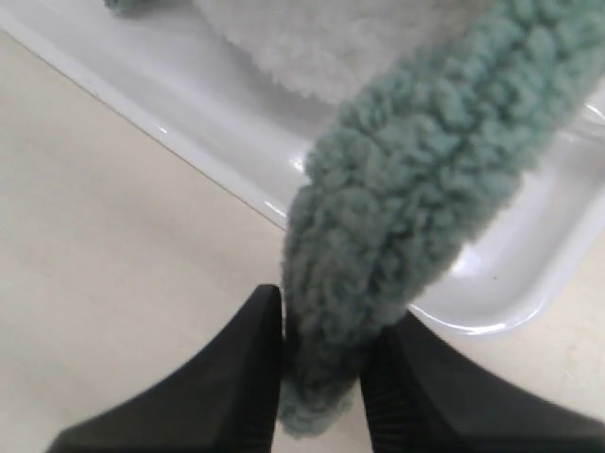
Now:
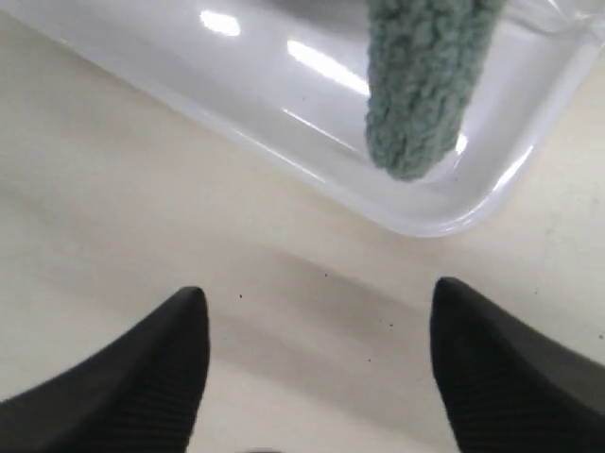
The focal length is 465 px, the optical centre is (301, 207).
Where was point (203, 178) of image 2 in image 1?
[204, 221]
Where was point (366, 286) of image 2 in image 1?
hidden
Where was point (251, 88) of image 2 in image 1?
[278, 137]
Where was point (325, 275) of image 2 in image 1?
hidden
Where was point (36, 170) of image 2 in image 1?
[19, 180]
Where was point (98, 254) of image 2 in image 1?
[60, 286]
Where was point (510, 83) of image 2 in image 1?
[546, 181]
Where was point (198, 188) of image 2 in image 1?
[195, 230]
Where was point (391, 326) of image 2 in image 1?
hidden
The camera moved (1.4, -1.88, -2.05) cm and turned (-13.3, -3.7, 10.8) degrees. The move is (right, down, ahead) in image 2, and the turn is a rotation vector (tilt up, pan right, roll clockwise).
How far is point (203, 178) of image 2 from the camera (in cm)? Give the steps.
In image 1: (204, 221)
Lens distortion: small
With the camera's turn undone = (204, 221) rotated by (13.3, 3.7, -10.8) degrees = (228, 128)
Shift in y = 128 − 178 = -50 px
Pixels from centre = 128 − 207 = -79 px
Depth = (focal length × move down − pixels from centre × move ahead) / shift = (465 × (-1.88) − (-79) × (-2.05)) / (-50) = (-874.2 − 161.95) / (-50) = -1036.15 / (-50) = 20.7 cm
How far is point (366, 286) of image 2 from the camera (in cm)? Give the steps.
In image 1: hidden, so can't triangulate
Estimated depth ≈ 19.9 cm
